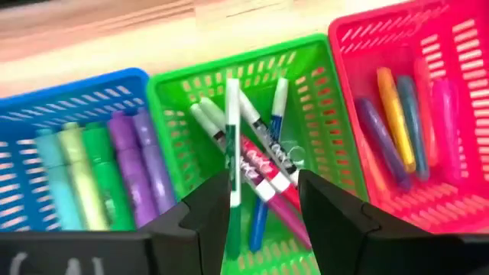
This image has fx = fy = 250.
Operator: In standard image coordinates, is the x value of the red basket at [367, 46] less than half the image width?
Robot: no
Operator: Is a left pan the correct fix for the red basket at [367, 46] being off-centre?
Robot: no
